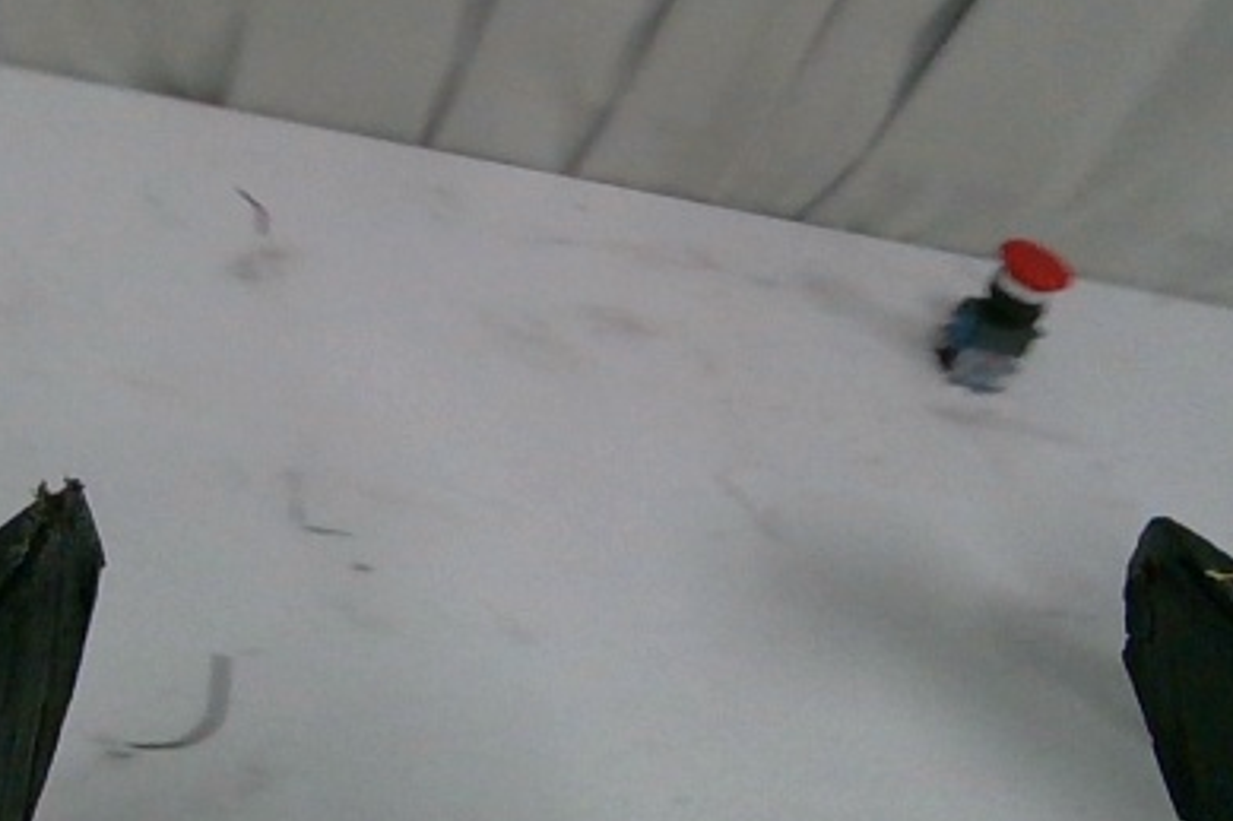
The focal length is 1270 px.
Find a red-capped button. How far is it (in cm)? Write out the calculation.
Location: (1038, 271)
Edges: (1002, 246), (1066, 288)
Apparent size = sqrt((1066 - 1002)^2 + (288 - 246)^2) = 77 px
True size ≈ 3.6 cm
Depth = focal length * true size / apparent size = 1270 * 3.6 / 77 = 59.4 cm
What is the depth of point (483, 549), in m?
0.472
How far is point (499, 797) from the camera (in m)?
0.389
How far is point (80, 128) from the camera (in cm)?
62.2
